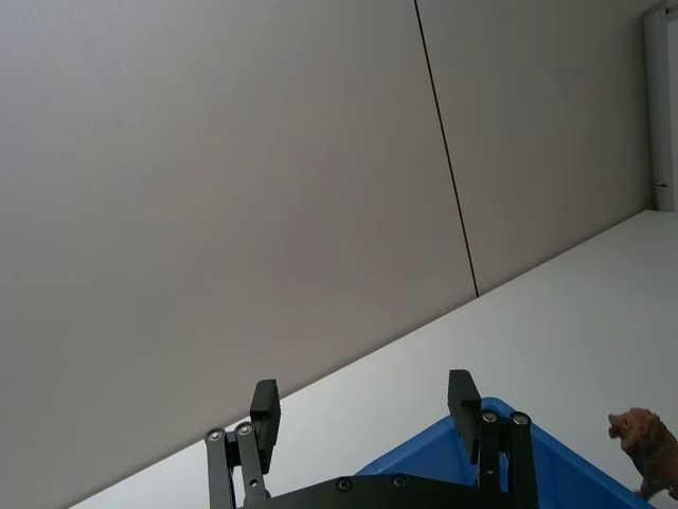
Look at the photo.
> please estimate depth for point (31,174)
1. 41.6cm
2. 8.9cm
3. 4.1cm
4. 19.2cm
1.
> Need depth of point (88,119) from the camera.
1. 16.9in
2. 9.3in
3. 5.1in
1.
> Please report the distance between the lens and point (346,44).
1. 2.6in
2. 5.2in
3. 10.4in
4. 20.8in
4.
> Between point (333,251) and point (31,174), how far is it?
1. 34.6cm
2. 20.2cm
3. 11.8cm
1.
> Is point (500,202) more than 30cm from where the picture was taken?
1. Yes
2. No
1.
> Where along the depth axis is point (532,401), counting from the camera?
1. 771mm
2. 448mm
2.
